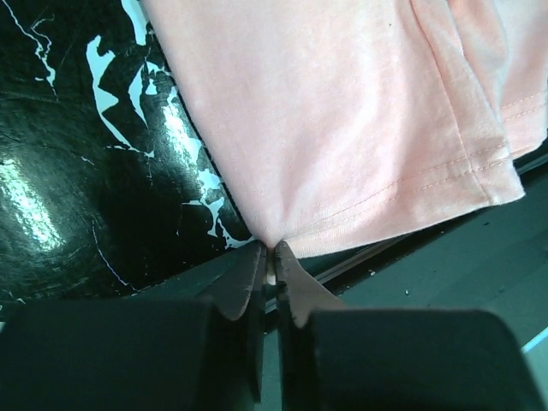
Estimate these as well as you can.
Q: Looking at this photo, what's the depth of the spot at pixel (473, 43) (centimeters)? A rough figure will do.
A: Around 15 centimeters
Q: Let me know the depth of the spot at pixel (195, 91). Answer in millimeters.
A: Around 116 millimeters
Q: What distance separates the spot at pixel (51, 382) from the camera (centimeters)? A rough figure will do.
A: Around 3 centimeters
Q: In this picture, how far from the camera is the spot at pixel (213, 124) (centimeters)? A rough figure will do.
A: Around 12 centimeters
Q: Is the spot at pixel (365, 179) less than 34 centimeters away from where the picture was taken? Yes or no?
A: Yes
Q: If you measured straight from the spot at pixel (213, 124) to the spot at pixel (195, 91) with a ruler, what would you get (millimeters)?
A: Around 13 millimeters
